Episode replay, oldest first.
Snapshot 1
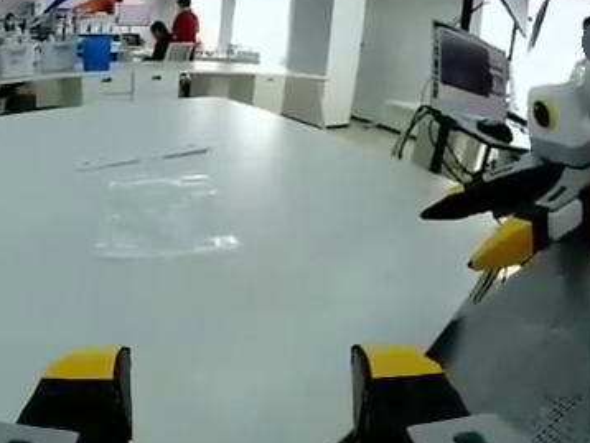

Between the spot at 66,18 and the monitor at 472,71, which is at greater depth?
the spot at 66,18
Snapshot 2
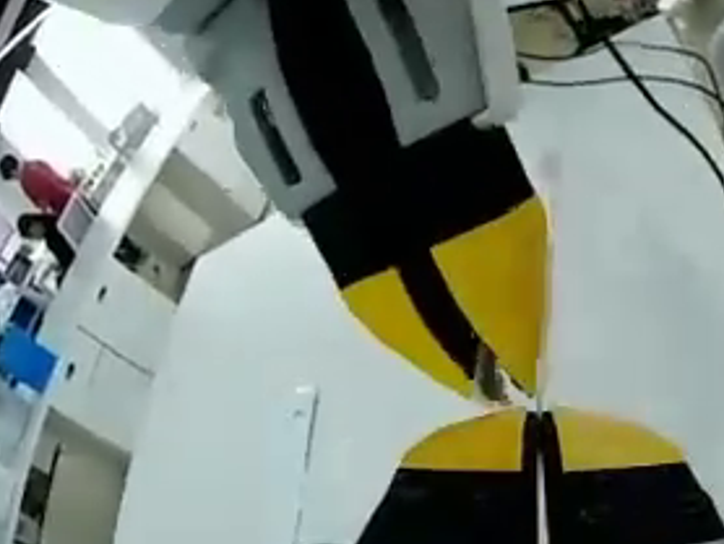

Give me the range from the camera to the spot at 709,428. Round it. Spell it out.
thirty-six centimetres
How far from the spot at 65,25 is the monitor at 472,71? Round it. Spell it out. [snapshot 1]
six hundred eighty-six centimetres
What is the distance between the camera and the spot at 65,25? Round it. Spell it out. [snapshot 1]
four hundred sixty-six centimetres
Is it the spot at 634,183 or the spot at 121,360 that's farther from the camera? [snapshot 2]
the spot at 121,360
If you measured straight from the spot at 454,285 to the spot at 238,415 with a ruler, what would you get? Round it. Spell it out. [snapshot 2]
eighty-one centimetres
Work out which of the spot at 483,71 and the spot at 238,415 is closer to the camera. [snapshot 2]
the spot at 483,71
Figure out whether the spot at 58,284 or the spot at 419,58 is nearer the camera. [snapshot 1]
the spot at 58,284
